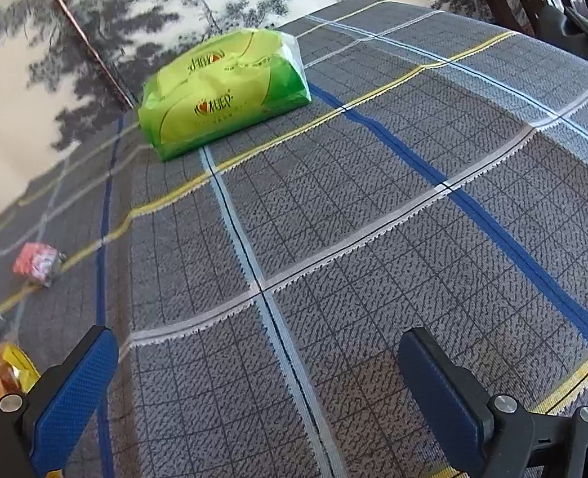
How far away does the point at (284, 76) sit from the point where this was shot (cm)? approximately 23.5 cm
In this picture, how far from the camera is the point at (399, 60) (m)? approximately 0.259 m
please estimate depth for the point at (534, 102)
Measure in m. approximately 0.174 m
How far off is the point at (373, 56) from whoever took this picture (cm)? approximately 27.9 cm
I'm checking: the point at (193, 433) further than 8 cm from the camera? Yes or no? yes
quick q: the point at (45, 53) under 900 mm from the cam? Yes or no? yes
